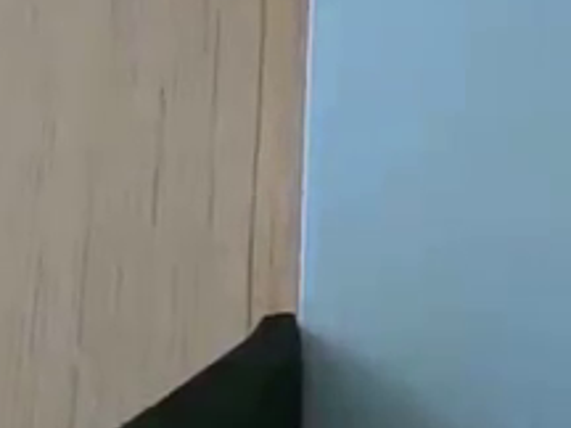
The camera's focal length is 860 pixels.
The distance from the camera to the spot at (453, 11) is 106 mm.
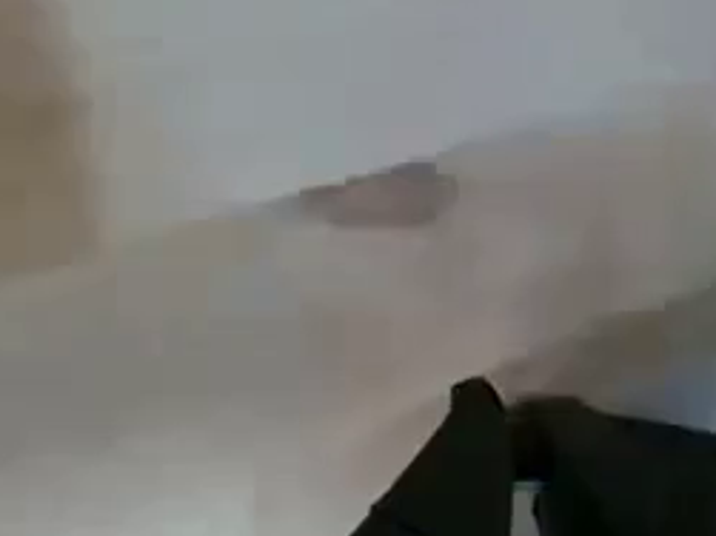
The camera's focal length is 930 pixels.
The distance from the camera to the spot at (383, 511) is 74 mm.
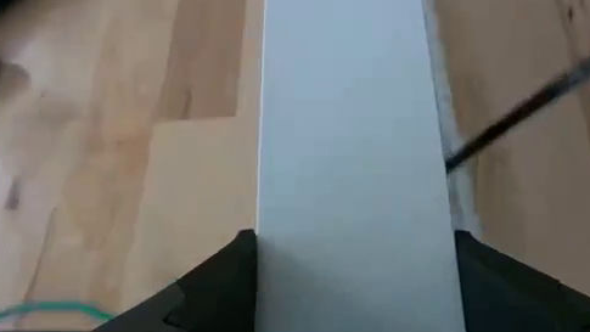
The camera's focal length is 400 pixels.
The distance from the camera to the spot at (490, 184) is 174 mm.
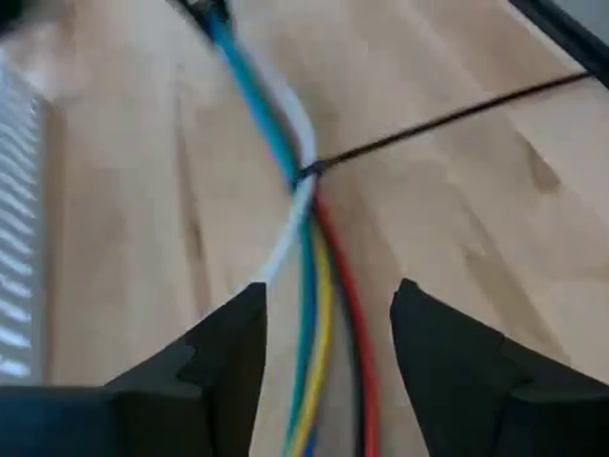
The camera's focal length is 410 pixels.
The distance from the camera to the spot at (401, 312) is 96 mm.
